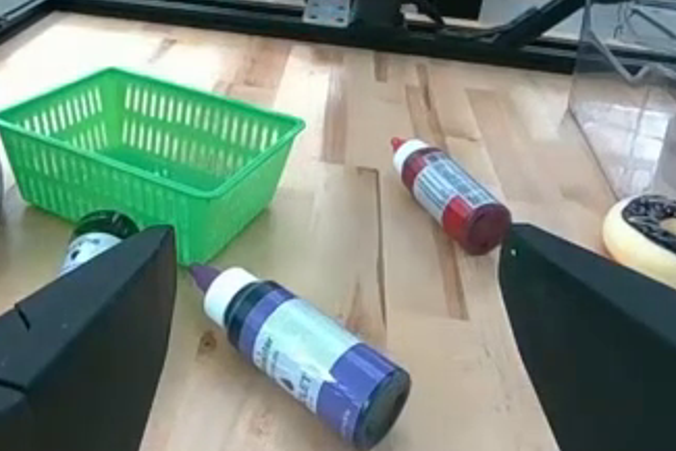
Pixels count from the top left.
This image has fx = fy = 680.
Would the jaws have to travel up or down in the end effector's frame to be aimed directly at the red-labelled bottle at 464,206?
down
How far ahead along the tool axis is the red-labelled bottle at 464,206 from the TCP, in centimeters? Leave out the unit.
25.5
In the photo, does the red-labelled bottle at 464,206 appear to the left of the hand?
No
